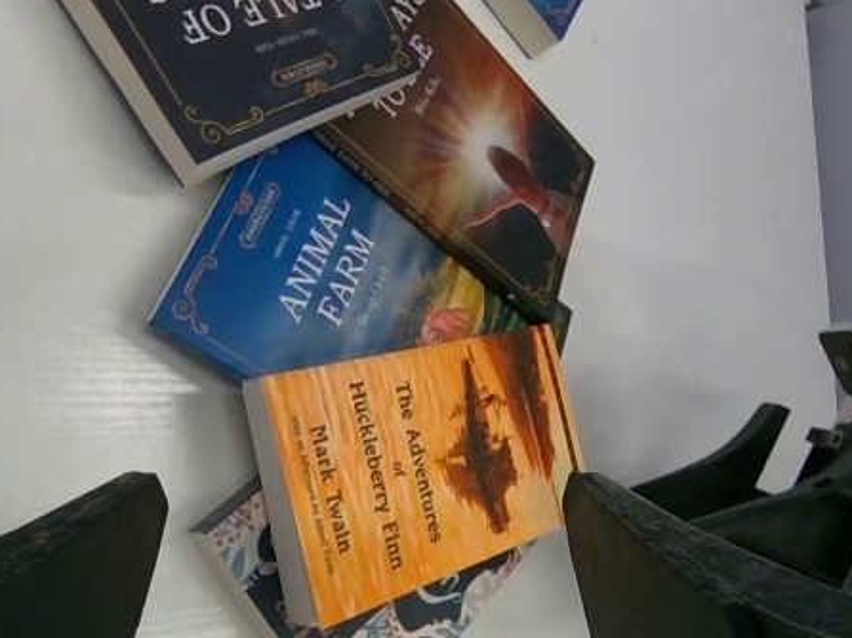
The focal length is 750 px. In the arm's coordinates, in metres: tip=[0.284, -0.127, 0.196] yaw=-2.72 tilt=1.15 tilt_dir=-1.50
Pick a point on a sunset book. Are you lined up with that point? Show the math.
Sunset book: at (464, 147)
Going straight down, the gripper lands at: (91, 501)
Gap right in the image ≈ 0.182 m
Gap up in the image ≈ 0.195 m
Image right, in the arm's axes = (cos(yaw), sin(yaw)) = (cos(-2.72), sin(-2.72)) = (-0.912, -0.409)
Image up, in the arm's axes = (-sin(yaw), cos(yaw)) = (0.409, -0.912)
Move = gap right × image right + gap up × image up = 0.182 × (-0.912, -0.409) + 0.195 × (0.409, -0.912) = (-0.086, -0.252) m
New position = tip + move = (0.284, -0.127) + (-0.086, -0.252) = (0.198, -0.379) m
Length of the move = √((-0.086)² + (-0.252)²) = 0.266 m
Lined up (within 0.02 m)? 0.266 ≥ 0.02, so no
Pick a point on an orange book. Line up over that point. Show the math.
Orange book: at (412, 461)
Going straight down, the gripper lands at: (91, 501)
Gap right in the image ≈ 0.126 m
Gap up in the image ≈ 0.017 m
Image right, in the arm's axes = (cos(yaw), sin(yaw)) = (cos(-2.72), sin(-2.72)) = (-0.912, -0.409)
Image up, in the arm's axes = (-sin(yaw), cos(yaw)) = (0.409, -0.912)
Move = gap right × image right + gap up × image up = 0.126 × (-0.912, -0.409) + 0.017 × (0.409, -0.912) = (-0.108, -0.067) m
New position = tip + move = (0.284, -0.127) + (-0.108, -0.067) = (0.176, -0.194) m
Length of the move = √((-0.108)² + (-0.067)²) = 0.127 m
Lined up before the move (within 0.02 m)? 0.127 ≥ 0.02, so no
